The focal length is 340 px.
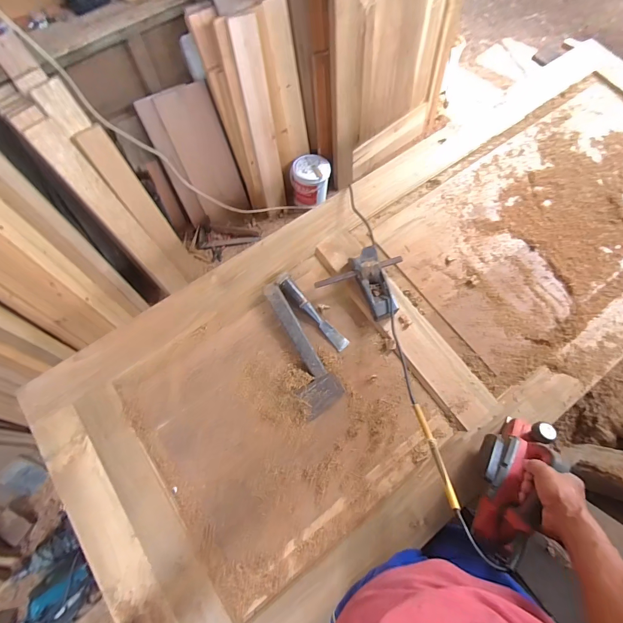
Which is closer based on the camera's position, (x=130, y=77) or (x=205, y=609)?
(x=205, y=609)

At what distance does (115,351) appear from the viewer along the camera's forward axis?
81.7 cm

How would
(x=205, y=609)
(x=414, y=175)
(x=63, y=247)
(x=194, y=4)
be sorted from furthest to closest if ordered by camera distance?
(x=194, y=4), (x=63, y=247), (x=414, y=175), (x=205, y=609)

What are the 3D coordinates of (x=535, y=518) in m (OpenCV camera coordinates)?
(0.366, 0.339, 0.557)

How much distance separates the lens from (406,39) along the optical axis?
4.831ft

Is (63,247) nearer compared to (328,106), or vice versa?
(63,247)

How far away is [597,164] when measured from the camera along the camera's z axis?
1035 millimetres

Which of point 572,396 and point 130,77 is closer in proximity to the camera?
point 572,396

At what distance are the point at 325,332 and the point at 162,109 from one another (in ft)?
4.090

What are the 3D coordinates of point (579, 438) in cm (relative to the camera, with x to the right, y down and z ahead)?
(85.3, 40.5, 108.5)

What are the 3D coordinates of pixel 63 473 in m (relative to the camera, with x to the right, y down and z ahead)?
(-0.510, 0.333, 0.700)

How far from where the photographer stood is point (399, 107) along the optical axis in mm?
1734

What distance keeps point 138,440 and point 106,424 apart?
7.8 cm

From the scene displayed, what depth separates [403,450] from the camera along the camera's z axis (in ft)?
2.490

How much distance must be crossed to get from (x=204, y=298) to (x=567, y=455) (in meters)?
1.190

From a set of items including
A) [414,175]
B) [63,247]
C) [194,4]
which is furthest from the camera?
[194,4]

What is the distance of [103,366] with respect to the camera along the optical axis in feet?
2.606

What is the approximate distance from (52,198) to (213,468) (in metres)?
1.325

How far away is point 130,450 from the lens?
73.3 centimetres

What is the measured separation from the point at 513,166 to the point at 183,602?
1354 mm

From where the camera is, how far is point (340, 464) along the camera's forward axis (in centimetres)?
74.0

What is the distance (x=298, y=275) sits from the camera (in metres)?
0.902

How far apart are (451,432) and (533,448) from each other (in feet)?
0.544
